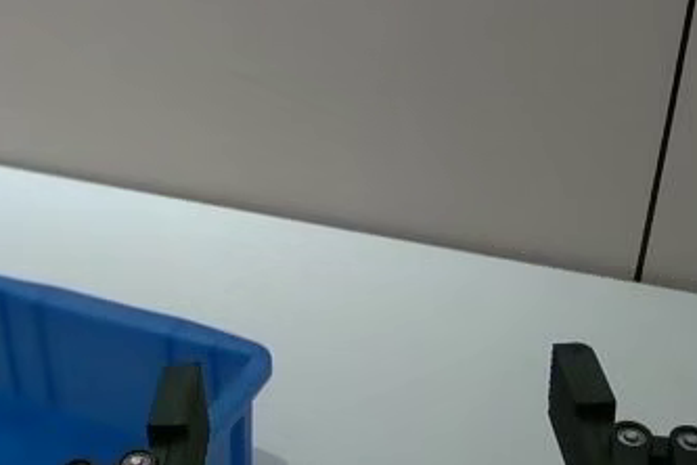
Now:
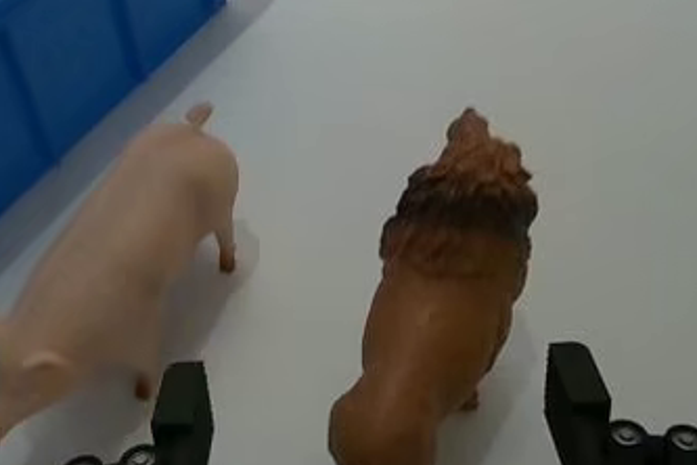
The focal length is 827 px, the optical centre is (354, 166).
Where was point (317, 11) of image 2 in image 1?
out of view
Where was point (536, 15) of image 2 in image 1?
out of view
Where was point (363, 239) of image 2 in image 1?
out of view
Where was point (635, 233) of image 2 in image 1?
out of view
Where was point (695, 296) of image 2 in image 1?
out of view
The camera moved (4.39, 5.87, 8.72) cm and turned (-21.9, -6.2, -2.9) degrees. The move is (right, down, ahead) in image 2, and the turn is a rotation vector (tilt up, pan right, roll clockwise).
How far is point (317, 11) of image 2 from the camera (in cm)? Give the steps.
In image 1: out of view, so can't triangulate
Depth ~ 33.4 cm
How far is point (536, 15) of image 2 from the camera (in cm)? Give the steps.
In image 1: out of view, so can't triangulate
Depth ~ 33.4 cm
